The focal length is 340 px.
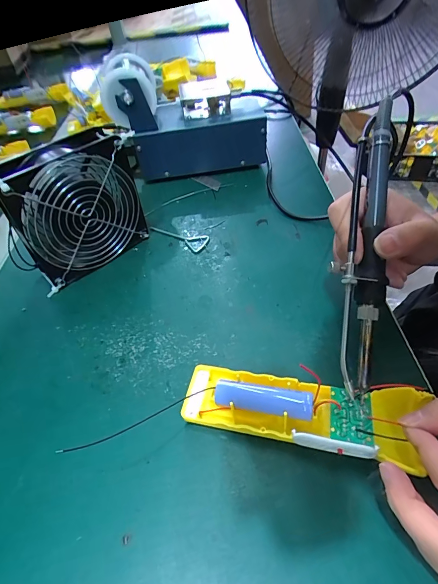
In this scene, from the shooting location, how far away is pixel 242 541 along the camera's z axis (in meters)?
0.201

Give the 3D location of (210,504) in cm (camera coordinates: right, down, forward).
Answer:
(-0.5, 13.6, 21.5)

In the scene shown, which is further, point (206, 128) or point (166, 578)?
point (206, 128)

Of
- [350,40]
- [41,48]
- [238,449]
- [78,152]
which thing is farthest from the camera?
[41,48]

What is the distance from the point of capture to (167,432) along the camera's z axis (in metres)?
0.246

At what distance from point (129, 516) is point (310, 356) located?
172 mm

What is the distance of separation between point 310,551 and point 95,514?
0.438 ft

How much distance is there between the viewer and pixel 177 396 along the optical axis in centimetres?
26.5

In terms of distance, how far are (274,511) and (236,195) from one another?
355 mm

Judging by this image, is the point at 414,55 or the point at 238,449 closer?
the point at 238,449

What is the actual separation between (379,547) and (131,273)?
11.87 inches

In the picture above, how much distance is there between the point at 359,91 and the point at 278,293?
0.558 metres

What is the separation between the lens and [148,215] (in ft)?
1.412

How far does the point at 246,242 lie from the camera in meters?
0.388

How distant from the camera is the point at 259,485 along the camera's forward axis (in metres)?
0.221

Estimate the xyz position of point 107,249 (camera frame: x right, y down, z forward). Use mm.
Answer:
(-122, -47, 366)

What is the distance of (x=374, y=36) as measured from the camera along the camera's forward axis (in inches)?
22.12

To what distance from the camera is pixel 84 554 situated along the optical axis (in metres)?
0.202

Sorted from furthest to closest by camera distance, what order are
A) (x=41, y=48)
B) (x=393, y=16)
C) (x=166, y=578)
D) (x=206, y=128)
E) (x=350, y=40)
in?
(x=41, y=48) > (x=350, y=40) > (x=393, y=16) > (x=206, y=128) > (x=166, y=578)

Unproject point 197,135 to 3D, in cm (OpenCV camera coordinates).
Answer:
(-2.9, -21.0, 45.2)

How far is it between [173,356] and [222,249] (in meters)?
0.142

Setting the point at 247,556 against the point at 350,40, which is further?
the point at 350,40

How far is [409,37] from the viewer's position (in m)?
0.562
